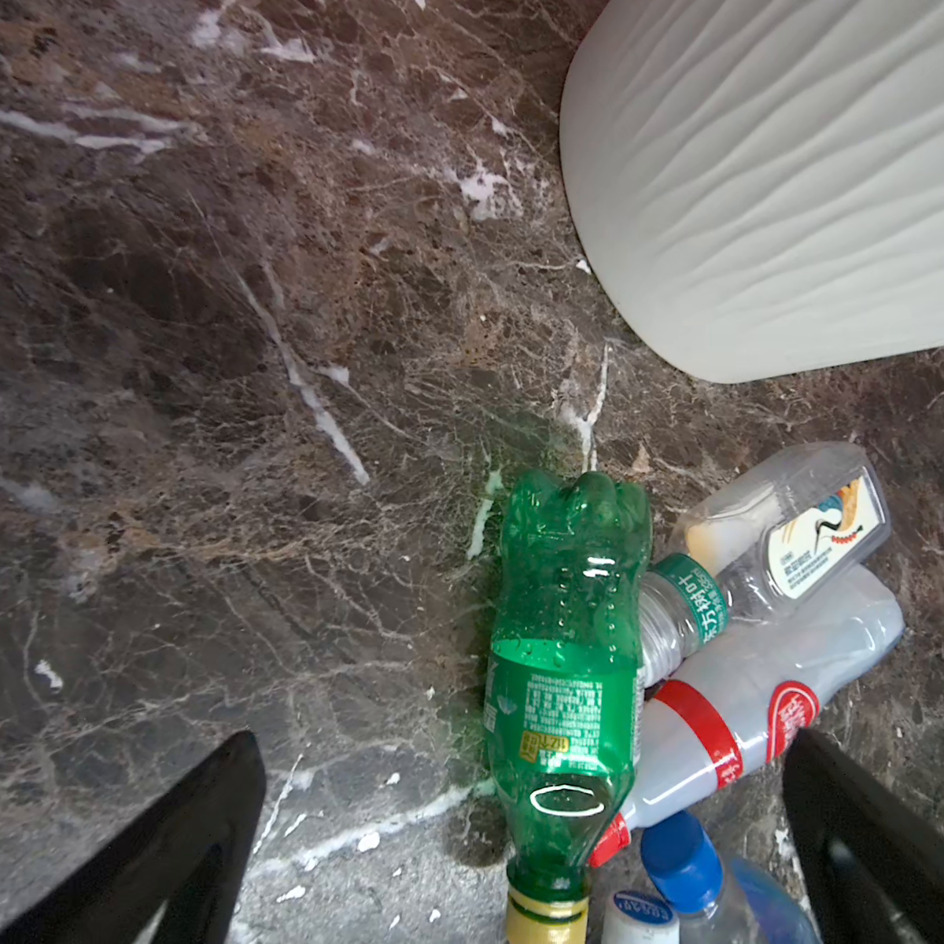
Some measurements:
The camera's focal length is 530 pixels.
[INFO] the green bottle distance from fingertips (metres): 0.09
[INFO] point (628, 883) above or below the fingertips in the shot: below
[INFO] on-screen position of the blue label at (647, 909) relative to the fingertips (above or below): below
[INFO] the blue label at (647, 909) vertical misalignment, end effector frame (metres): 0.17 down
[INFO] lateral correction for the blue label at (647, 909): right
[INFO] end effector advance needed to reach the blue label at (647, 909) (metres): 0.05
